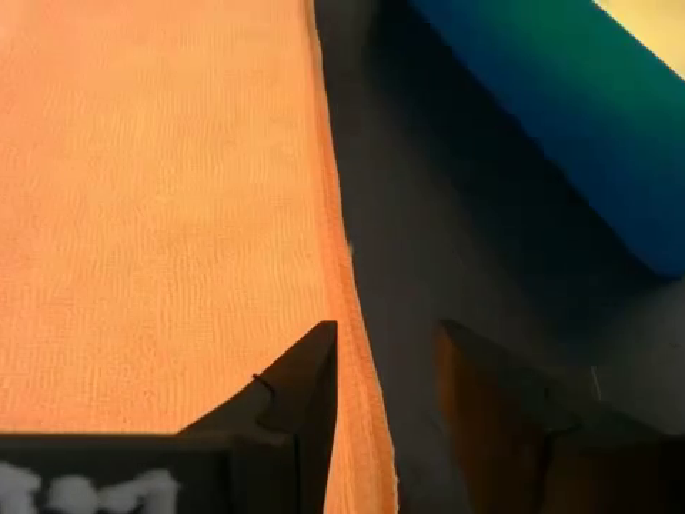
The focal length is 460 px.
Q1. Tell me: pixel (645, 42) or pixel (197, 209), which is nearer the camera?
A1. Pixel (197, 209)

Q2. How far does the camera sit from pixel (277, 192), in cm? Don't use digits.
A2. Nineteen centimetres

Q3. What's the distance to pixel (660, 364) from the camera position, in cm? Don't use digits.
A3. Eighteen centimetres

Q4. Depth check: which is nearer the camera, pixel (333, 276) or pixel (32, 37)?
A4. Pixel (333, 276)

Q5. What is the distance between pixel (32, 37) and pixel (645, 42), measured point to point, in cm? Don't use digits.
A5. Thirty-two centimetres

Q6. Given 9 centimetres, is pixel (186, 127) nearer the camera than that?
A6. No

